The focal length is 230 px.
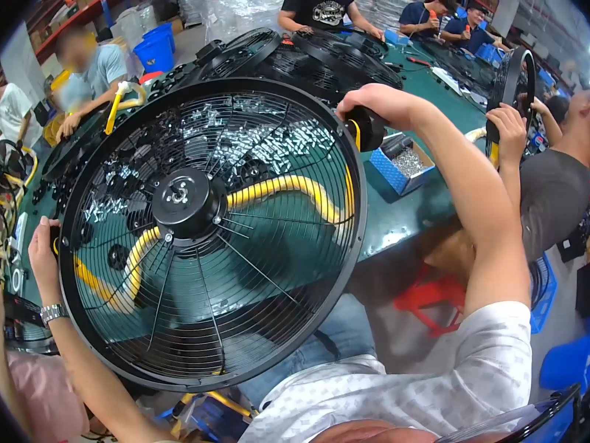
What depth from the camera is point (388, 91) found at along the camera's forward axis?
22.8 cm

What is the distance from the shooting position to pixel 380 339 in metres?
1.084

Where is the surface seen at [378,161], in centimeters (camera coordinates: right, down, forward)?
(20.6, -14.9, 52.3)

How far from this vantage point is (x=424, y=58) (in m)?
1.003

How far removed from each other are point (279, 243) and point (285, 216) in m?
0.061

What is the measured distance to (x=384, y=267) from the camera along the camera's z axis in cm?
126.2

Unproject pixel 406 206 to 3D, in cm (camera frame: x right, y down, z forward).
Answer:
(26.7, -3.7, 49.8)

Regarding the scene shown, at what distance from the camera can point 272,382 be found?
0.458 meters

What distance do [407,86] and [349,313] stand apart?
993 mm

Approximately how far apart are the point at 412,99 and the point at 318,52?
48.5 cm

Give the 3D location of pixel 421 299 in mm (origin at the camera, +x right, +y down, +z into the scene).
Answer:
(726, 444, 1104)

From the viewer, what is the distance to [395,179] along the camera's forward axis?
1.659 ft

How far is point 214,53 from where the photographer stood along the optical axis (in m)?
0.554

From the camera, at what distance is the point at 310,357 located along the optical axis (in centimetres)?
50.1

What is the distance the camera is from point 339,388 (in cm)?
29.0
